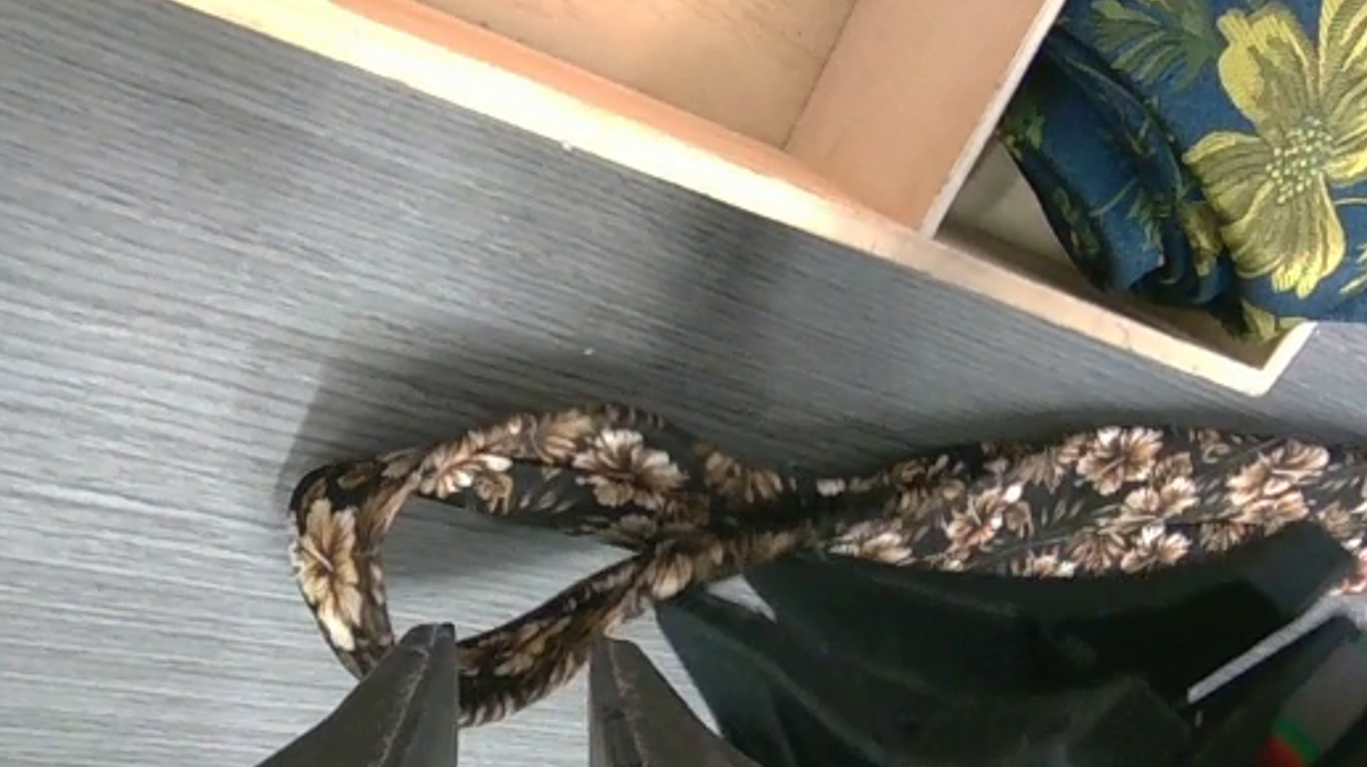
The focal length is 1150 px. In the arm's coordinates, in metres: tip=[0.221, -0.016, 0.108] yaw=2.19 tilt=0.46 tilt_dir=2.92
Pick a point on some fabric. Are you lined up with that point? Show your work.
Fabric: pixel (1288, 99)
Where the gripper would land: (354, 345)
Error right in the image ≈ 0.138 m
Error up in the image ≈ 0.051 m
Image right, in the arm's axes = (cos(yaw), sin(yaw)) = (cos(2.19), sin(2.19)) = (-0.580, 0.814)
Image up, in the arm's axes = (-sin(yaw), cos(yaw)) = (-0.814, -0.580)
Move = error right × image right + error up × image up = 0.138 × (-0.580, 0.814) + 0.051 × (-0.814, -0.580) = (-0.122, 0.083) m
Goal = tip + move = (0.221, -0.016) + (-0.122, 0.083) = (0.099, 0.067) m
Length of the move = √((-0.122)² + 0.083²) = 0.148 m
Lined up (within 0.02 m)? 0.148 ≥ 0.02, so no
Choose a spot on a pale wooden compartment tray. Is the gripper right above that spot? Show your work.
Pale wooden compartment tray: pixel (757, 27)
Where the gripper would land: (354, 345)
Error right in the image ≈ 0.080 m
Error up in the image ≈ 0.055 m
Image right, in the arm's axes = (cos(yaw), sin(yaw)) = (cos(2.19), sin(2.19)) = (-0.580, 0.814)
Image up, in the arm's axes = (-sin(yaw), cos(yaw)) = (-0.814, -0.580)
Move = error right × image right + error up × image up = 0.080 × (-0.580, 0.814) + 0.055 × (-0.814, -0.580) = (-0.091, 0.033) m
Goal = tip + move = (0.221, -0.016) + (-0.091, 0.033) = (0.130, 0.017) m
Length of the move = √((-0.091)² + 0.033²) = 0.097 m
Lined up (within 0.02 m)? 0.097 ≥ 0.02, so no
